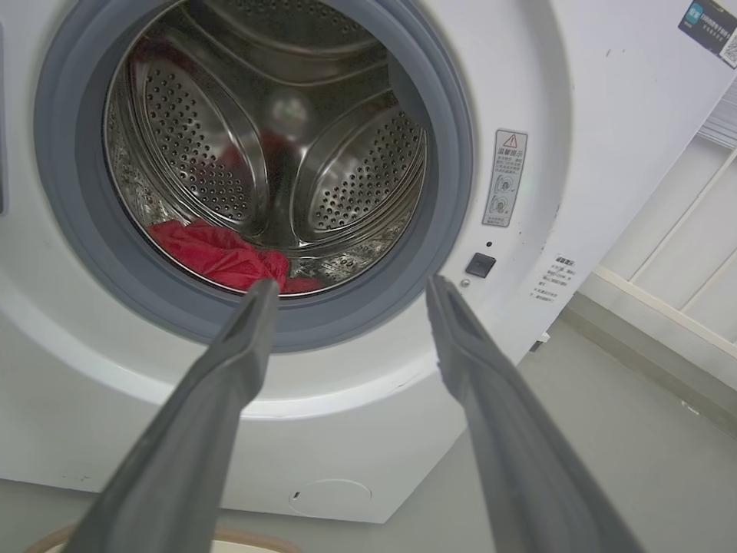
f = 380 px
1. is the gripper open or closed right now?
the gripper is open, with a wide gap between its two fingers.
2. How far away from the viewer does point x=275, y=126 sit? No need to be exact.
63 centimeters
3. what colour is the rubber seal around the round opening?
the rubber seal is grey.
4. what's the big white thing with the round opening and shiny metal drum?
it's a front-loading washing machine.
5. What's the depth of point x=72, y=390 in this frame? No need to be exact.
37 centimeters
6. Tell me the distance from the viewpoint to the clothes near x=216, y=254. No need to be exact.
48 centimeters
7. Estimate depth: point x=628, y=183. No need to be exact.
31 centimeters
